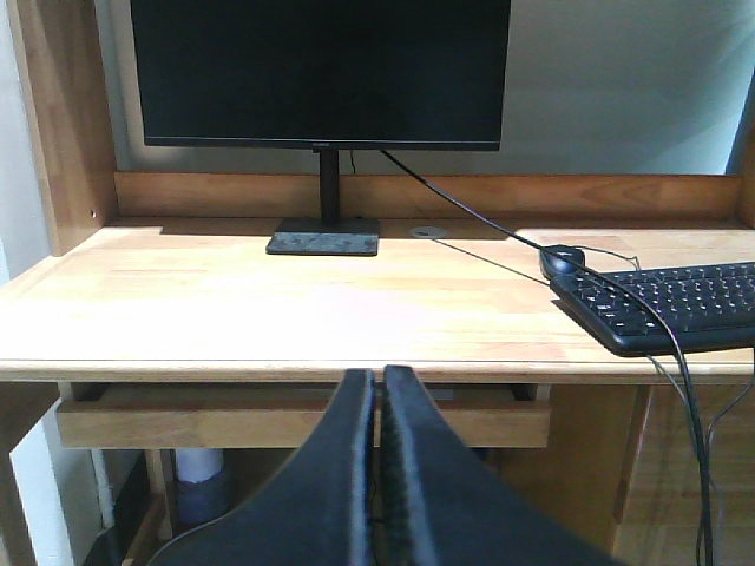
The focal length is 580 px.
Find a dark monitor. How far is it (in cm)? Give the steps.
Pixel: (320, 71)
Edge pixels: (143, 126), (501, 126)
Apparent size = 501 - 143 = 358 px
Actual size: about 54.1 cm
Distance from the camera = focal length * actual size / apparent size = 580 * 54.1 / 358 = 87.6 cm
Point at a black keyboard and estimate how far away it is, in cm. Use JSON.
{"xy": [673, 307], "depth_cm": 69.6}
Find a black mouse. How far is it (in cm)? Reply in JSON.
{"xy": [565, 261], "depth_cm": 80.6}
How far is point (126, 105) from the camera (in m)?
1.052
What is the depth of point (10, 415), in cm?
67.2
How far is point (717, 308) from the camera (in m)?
0.695
